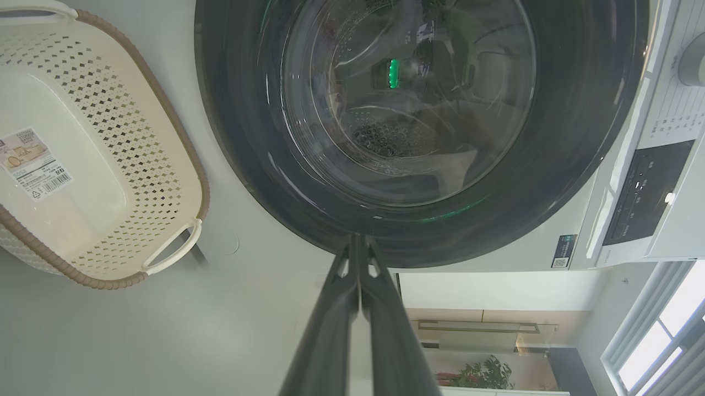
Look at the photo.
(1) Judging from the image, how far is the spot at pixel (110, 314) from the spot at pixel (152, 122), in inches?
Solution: 12.6
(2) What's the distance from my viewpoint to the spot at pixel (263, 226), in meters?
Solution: 0.462
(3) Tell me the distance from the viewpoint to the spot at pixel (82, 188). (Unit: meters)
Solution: 0.364
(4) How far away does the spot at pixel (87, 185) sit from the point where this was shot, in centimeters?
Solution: 37.0
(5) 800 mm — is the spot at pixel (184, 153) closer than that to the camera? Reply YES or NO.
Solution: YES
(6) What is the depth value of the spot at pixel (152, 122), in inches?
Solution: 14.4
